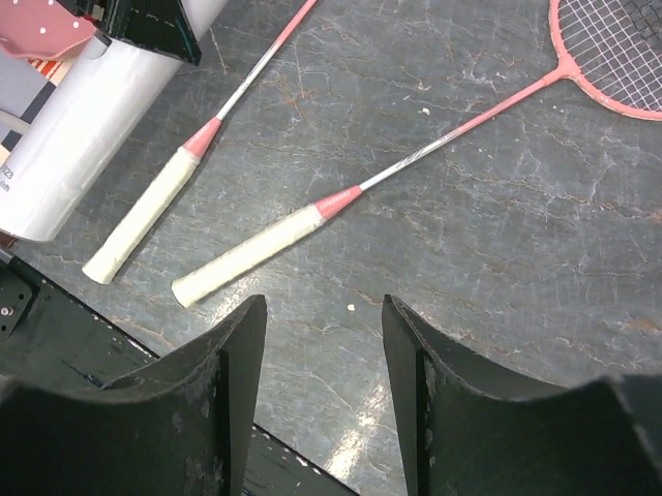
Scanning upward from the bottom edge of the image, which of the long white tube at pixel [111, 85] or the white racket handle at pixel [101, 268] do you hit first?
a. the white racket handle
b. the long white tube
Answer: a
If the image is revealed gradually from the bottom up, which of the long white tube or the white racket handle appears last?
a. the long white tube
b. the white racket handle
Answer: a
